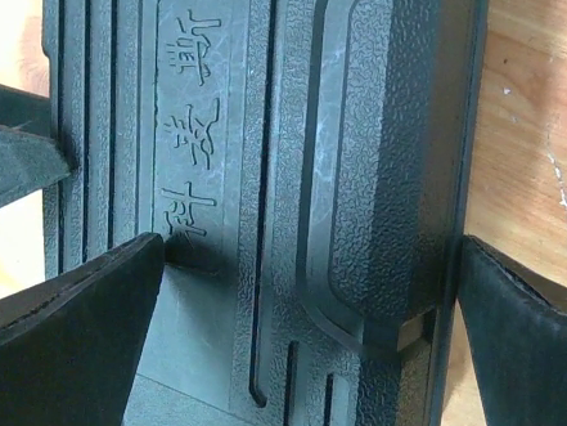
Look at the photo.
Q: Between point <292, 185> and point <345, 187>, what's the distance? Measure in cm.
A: 1.5 cm.
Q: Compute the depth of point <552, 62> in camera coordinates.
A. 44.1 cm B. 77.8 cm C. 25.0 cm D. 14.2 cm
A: D
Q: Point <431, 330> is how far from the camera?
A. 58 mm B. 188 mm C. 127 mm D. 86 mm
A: C
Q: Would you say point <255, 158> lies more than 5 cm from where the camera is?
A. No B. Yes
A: B
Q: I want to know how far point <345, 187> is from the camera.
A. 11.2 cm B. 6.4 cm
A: A
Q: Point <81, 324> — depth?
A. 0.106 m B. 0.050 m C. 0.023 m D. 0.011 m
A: A
